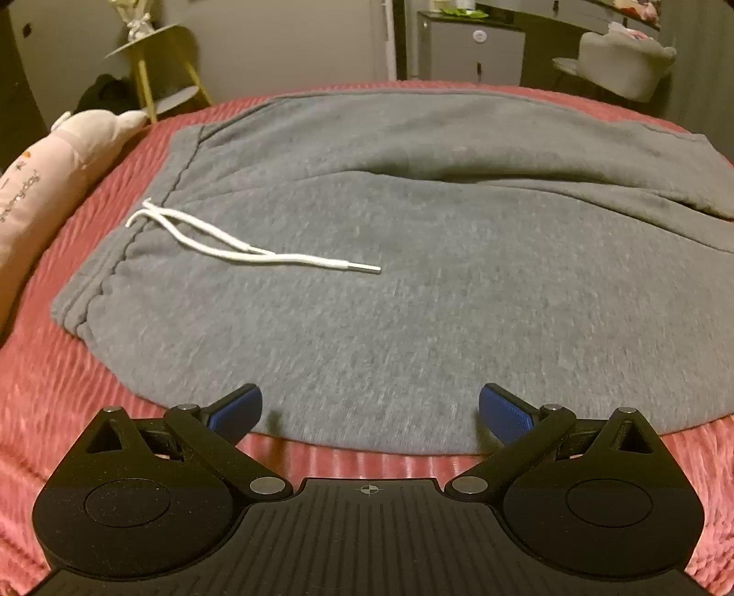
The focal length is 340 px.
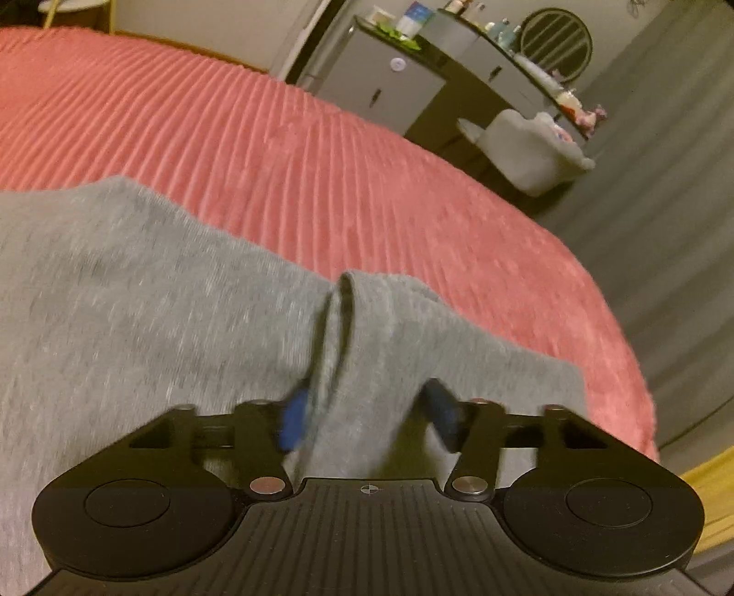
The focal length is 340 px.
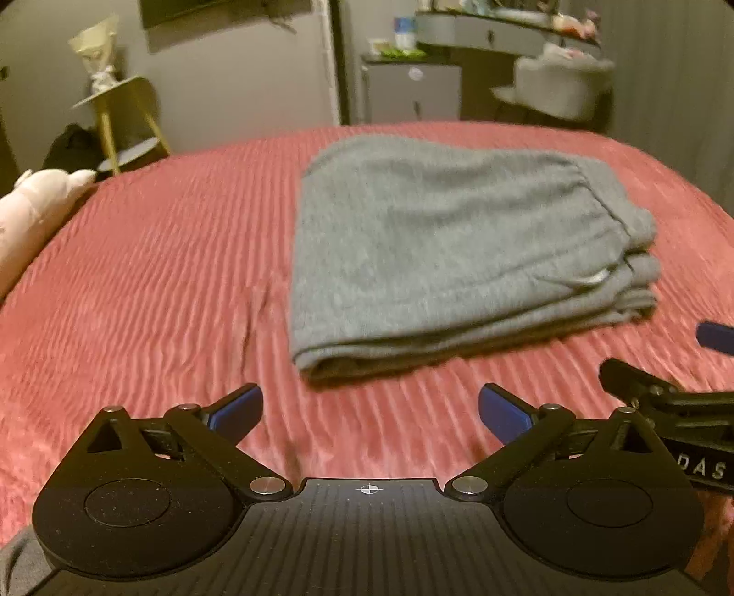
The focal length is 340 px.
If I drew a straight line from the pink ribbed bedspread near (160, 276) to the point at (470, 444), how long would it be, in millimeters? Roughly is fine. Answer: around 317 millimeters
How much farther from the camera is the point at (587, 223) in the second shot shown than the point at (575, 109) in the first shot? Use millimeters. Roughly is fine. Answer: 872 millimeters
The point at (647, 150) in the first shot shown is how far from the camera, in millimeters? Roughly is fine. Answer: around 338 millimeters
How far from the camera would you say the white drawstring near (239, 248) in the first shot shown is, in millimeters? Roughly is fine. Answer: around 250 millimeters
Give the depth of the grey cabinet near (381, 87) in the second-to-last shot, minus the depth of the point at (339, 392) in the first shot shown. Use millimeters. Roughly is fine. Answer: 926 millimeters
